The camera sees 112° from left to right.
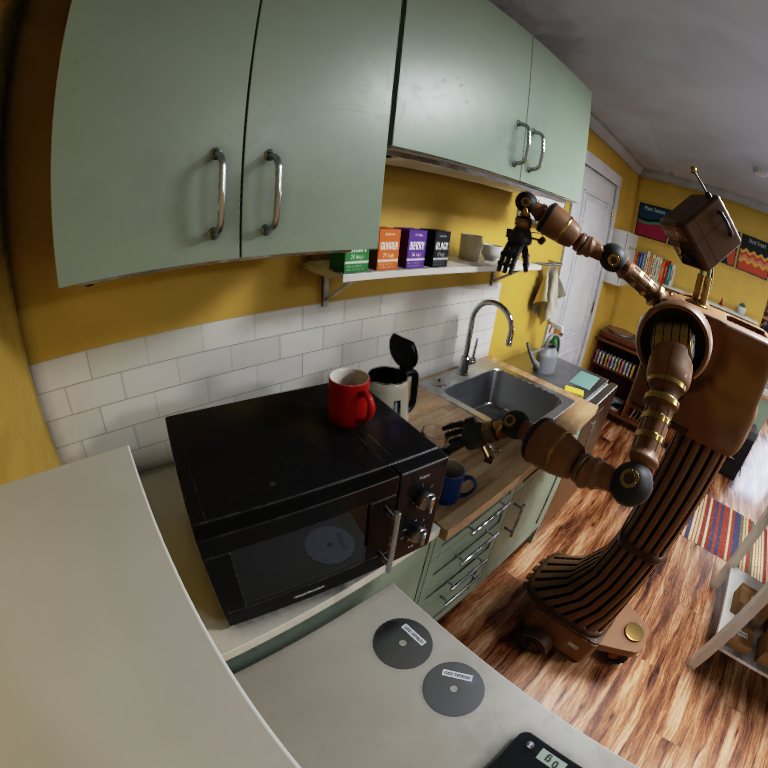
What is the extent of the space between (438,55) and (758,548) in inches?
134.32

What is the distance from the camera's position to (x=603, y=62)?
1.001m

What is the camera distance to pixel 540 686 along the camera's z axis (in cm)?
119.9

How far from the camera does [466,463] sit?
44.29 inches

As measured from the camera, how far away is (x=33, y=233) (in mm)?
536

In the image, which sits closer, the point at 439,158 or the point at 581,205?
the point at 439,158

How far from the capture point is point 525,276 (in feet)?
6.198

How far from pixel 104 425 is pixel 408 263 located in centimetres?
91.8

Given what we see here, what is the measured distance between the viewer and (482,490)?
102.0 centimetres

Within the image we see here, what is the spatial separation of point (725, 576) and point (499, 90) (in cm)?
262.5

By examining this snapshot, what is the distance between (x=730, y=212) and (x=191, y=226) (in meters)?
3.841

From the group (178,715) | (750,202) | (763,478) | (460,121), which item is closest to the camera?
(178,715)

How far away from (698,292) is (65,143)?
1426mm

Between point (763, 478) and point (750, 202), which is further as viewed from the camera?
point (763, 478)

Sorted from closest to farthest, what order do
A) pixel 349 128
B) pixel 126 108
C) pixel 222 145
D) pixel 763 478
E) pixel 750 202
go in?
pixel 126 108
pixel 222 145
pixel 349 128
pixel 750 202
pixel 763 478

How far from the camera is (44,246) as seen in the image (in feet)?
1.854

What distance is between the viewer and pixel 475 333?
176.5cm

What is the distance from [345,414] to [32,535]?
59.2 centimetres

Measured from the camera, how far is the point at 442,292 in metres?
1.489

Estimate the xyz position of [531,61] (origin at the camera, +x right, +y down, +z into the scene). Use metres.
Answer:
(0.439, -0.959, 0.826)

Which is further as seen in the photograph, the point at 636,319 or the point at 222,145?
the point at 636,319

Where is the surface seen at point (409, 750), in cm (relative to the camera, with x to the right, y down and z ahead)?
(4.3, 61.5, 45.1)

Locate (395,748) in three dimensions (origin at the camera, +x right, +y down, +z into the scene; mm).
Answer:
(19, 611, 454)
